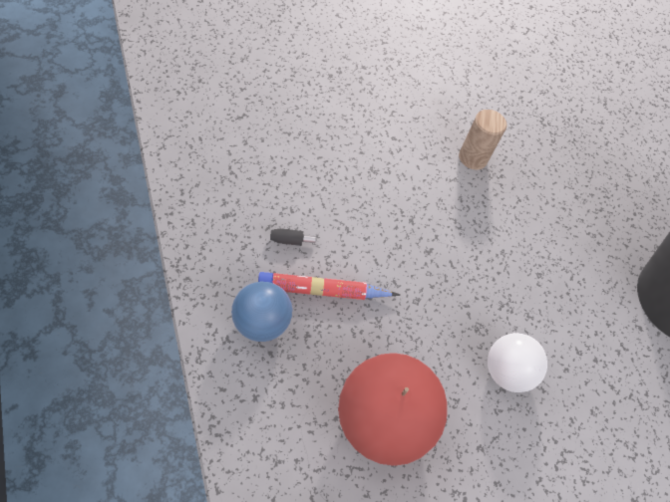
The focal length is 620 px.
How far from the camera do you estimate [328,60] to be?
0.604 meters

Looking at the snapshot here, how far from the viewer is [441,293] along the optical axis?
49.6 centimetres

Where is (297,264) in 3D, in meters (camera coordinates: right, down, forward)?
(-0.029, 0.011, 0.494)

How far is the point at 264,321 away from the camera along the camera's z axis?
0.428 metres

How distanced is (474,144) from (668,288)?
0.637 feet

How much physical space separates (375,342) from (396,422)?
9.9cm

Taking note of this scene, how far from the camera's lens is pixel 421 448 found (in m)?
0.387

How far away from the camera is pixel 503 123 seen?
0.522m

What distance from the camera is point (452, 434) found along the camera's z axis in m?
0.442

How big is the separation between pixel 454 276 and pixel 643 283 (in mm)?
160

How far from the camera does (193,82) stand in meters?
0.571

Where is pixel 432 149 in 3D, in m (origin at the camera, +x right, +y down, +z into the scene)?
(0.089, -0.092, 0.566)

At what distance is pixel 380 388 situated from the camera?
386 millimetres

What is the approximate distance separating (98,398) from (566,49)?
99.8cm

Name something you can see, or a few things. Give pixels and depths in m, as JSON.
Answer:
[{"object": "cylinder", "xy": [483, 138], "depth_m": 0.523}, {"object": "plug", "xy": [290, 237], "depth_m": 0.492}, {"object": "ball", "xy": [261, 311], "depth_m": 0.427}]
